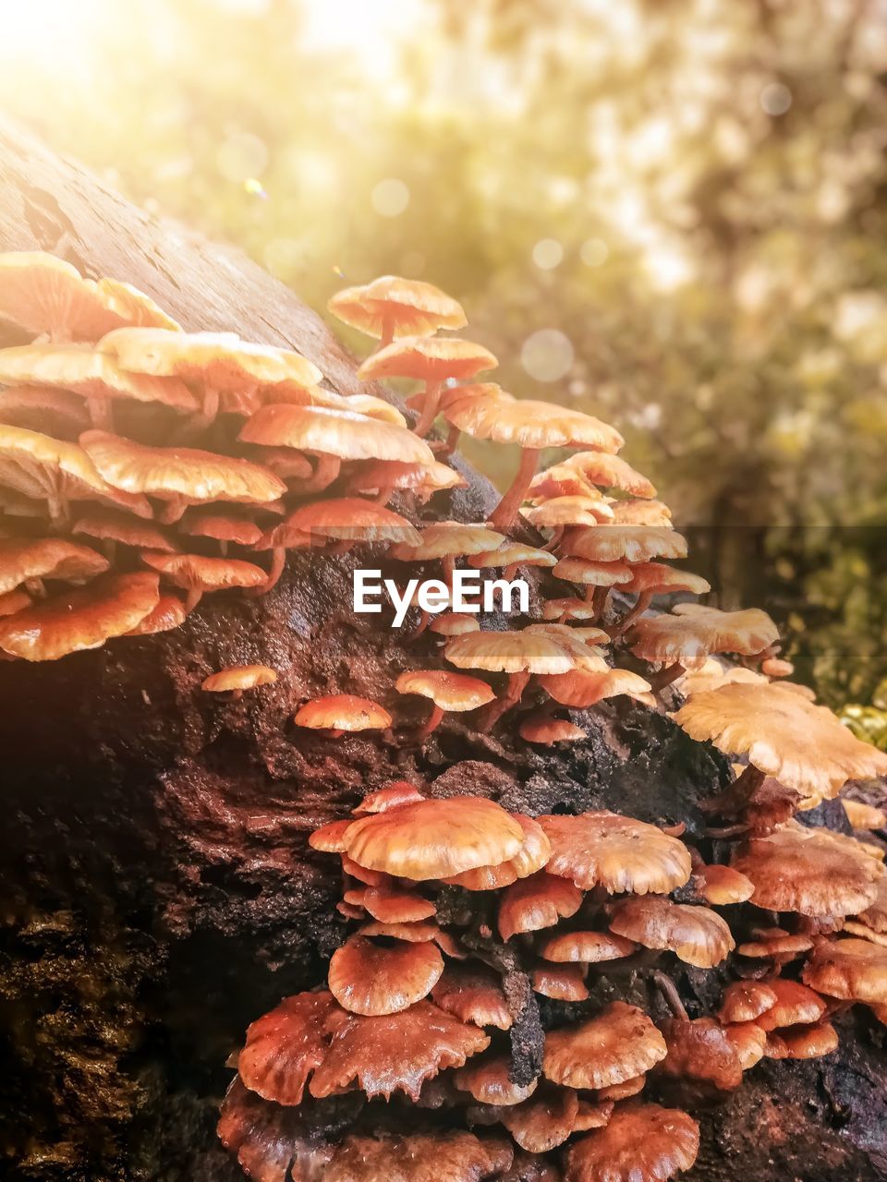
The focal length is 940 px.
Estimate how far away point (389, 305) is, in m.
0.278
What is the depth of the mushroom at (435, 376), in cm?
26.8
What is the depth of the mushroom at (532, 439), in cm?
25.9
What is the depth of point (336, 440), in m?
0.220
